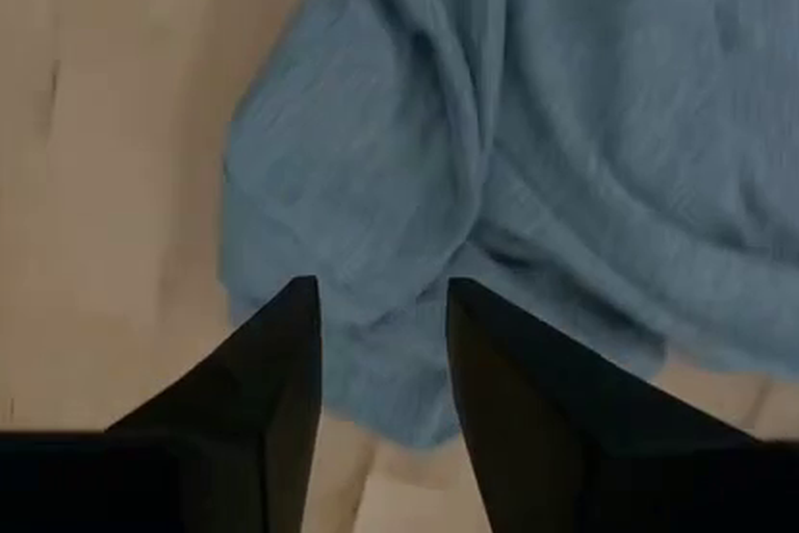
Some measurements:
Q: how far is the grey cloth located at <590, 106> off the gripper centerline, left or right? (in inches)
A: Close to 3.0 inches to the right.
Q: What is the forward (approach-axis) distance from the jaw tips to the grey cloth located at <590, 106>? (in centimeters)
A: That'd be 10.6 centimeters.
